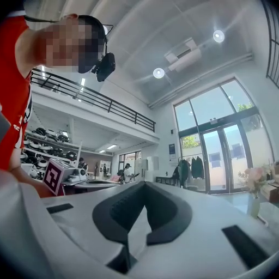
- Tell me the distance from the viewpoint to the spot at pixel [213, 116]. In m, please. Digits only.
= 2.75
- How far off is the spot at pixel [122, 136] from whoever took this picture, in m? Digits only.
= 4.06
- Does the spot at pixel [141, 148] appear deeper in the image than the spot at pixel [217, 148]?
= yes
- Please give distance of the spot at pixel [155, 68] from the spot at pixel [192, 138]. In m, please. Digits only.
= 3.98
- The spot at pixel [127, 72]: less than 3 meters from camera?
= no
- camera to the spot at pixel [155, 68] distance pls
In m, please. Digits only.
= 3.36
